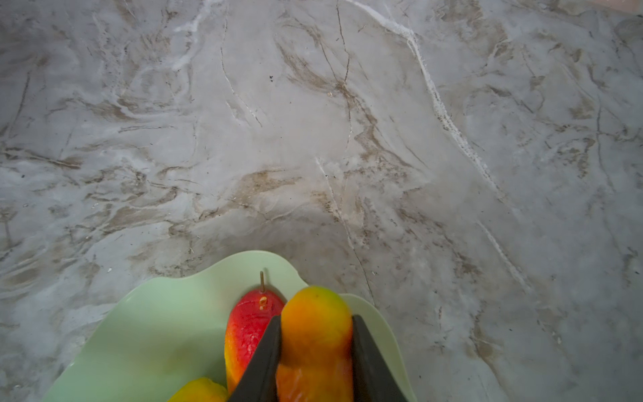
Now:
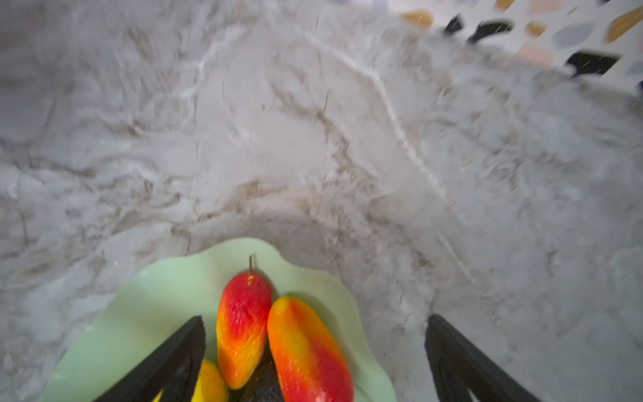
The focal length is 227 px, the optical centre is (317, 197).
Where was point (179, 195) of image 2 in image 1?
[176, 189]
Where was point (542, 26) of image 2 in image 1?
out of view
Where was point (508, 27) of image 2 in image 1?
out of view
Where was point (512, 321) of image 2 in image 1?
[577, 339]
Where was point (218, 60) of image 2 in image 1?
[214, 19]
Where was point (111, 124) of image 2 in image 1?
[93, 104]
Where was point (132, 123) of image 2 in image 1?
[117, 102]
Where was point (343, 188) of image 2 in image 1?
[369, 178]
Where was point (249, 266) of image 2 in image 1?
[261, 283]
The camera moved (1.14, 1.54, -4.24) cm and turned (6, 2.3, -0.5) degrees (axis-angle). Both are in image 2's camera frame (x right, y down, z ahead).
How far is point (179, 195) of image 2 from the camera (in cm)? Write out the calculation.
In image 1: (176, 189)
Lens distortion: small
Without the rotation = (176, 189) rotated by (-6, -2.3, 0.5) degrees = (163, 212)
Disparity in y = 212 − 195 = 17 px
Pixels from centre = 212 − 197 = 15 px
Depth = (focal length × move down − pixels from centre × move ahead) / disparity = (227 × 1.54 − 15 × (-4.24)) / 17 = (349.58 − (-63.6)) / 17 = 413.18 / 17 = 24.3 cm
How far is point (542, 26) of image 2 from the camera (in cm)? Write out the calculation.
In image 1: out of view, so can't triangulate
Depth ≈ 32.1 cm
